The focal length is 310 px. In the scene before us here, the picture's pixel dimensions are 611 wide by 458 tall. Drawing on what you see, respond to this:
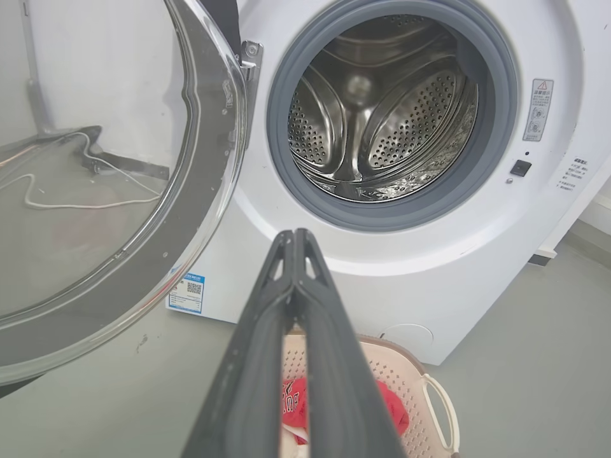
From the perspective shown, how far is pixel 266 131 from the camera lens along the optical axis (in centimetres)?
44.9

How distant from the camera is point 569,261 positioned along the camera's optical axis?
4.383 ft

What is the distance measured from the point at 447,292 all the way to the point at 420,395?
0.594ft

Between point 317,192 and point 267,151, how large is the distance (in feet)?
0.36

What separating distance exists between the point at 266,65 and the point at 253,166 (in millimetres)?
144

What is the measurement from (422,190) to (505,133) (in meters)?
0.14

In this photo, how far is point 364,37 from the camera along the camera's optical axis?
2.204 feet

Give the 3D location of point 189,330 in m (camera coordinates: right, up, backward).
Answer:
(-0.242, -0.212, -0.647)

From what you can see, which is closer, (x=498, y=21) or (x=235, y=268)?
(x=498, y=21)

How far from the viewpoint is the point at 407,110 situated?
0.75 metres

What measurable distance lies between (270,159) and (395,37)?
0.45m

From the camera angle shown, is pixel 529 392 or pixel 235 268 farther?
pixel 529 392

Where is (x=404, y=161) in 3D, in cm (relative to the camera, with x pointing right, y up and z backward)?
(25.2, 17.3, -79.7)

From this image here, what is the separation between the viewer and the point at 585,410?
0.72 m

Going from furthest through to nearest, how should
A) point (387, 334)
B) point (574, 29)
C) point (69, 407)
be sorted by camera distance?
point (387, 334)
point (69, 407)
point (574, 29)

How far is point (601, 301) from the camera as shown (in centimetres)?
112.4

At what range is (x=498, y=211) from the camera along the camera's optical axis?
493 millimetres

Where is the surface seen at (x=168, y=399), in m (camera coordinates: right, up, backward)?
(-0.237, -0.294, -0.534)

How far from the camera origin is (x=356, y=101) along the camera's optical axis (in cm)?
77.4

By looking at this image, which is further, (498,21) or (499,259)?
(499,259)

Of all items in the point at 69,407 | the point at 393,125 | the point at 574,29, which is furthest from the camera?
the point at 393,125

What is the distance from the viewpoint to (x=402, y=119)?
2.506 ft

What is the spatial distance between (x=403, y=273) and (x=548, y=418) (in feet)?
1.74
